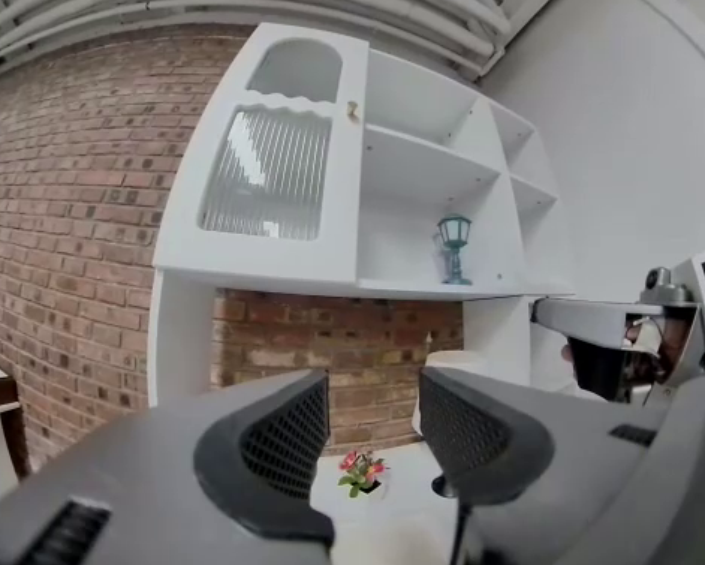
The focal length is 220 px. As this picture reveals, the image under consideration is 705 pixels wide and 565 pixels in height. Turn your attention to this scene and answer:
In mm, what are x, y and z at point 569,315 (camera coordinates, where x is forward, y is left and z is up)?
(133, -167, -31)

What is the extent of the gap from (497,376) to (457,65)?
1.760 metres

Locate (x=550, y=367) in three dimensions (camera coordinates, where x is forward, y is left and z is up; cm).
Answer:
(57.1, -63.1, -30.2)

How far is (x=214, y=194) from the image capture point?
1.013 ft

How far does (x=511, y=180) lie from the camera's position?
50.4cm

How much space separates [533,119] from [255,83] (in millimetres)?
1209

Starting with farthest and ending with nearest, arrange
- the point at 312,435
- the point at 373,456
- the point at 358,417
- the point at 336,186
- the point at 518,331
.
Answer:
the point at 358,417 > the point at 373,456 > the point at 518,331 > the point at 336,186 > the point at 312,435

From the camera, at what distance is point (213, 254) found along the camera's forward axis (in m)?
0.294

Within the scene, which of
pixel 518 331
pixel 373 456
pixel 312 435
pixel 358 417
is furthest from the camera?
pixel 358 417

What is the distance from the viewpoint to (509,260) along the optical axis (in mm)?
480

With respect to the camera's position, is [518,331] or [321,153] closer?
[321,153]

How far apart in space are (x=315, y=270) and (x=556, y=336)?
766 millimetres

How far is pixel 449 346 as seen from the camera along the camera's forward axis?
2.422ft

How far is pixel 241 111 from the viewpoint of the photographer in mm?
327

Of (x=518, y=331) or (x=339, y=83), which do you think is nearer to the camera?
(x=339, y=83)

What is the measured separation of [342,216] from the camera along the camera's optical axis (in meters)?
0.342

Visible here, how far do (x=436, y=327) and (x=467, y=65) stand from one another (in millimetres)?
1408

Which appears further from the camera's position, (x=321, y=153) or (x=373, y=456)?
(x=373, y=456)

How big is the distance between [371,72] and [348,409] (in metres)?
1.004

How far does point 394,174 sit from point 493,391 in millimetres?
584

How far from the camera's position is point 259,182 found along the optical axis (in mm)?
328

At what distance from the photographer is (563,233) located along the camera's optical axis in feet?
1.762

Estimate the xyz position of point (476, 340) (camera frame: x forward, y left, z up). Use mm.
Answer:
(592, -352, -176)
